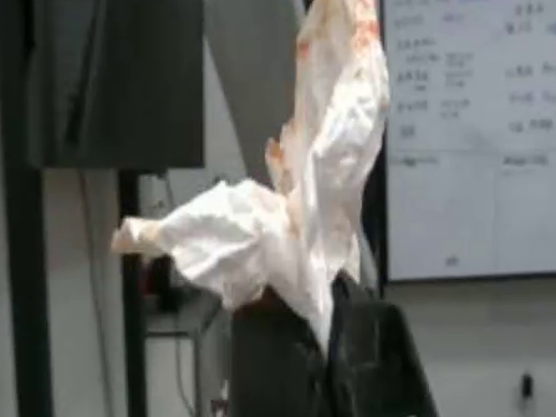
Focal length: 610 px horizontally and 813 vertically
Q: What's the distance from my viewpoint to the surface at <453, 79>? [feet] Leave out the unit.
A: 9.0
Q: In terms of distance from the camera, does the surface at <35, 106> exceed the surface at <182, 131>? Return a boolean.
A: False
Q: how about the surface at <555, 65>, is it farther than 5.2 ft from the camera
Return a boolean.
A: True
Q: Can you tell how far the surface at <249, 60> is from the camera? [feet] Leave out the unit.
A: 5.9
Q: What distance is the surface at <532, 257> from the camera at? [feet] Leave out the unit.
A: 8.9
